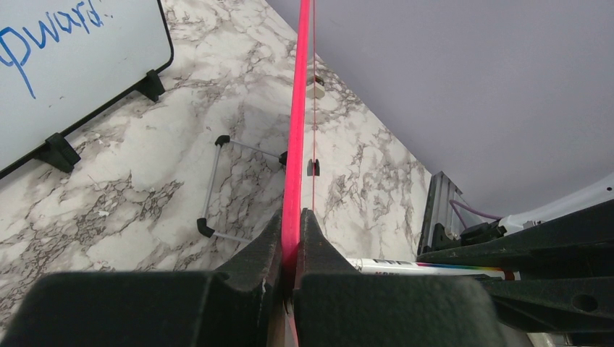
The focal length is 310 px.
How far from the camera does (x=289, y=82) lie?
25.39 inches

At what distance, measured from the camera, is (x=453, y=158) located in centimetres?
83.0

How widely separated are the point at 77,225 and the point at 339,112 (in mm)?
537

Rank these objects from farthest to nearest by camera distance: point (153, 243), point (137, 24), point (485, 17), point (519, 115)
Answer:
point (519, 115), point (485, 17), point (137, 24), point (153, 243)

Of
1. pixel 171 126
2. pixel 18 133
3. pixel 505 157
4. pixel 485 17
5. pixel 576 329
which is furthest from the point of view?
pixel 505 157

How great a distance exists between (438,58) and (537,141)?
0.303 m

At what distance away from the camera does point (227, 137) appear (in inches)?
17.87

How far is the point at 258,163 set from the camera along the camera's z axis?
46.8 centimetres

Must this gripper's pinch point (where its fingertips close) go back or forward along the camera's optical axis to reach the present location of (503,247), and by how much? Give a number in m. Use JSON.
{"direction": "forward", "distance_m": 0.032}

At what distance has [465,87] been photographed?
2.393ft

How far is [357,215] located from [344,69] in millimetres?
442

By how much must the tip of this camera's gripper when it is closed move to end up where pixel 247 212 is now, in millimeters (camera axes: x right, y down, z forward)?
(-75, 28, 262)

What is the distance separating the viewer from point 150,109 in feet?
1.318

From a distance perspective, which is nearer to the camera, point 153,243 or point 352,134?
point 153,243

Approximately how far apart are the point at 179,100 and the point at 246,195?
165 mm

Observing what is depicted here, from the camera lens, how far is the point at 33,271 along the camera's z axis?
25.2cm

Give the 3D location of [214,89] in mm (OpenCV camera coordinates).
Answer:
(-151, -139, 495)

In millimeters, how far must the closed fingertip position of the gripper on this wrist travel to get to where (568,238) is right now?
146

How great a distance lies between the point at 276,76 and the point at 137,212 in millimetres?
402

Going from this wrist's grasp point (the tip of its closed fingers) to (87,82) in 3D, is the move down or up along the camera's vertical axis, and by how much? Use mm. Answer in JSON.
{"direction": "up", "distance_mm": 115}

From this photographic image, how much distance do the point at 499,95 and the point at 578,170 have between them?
0.259 metres

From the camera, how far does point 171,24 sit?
1.690 ft

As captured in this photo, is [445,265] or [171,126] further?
[171,126]

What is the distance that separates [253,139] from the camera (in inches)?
19.30

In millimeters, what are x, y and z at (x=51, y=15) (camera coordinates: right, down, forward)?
(-225, -141, 270)

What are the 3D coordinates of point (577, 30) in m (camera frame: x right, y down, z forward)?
(0.515, -0.284, 0.598)
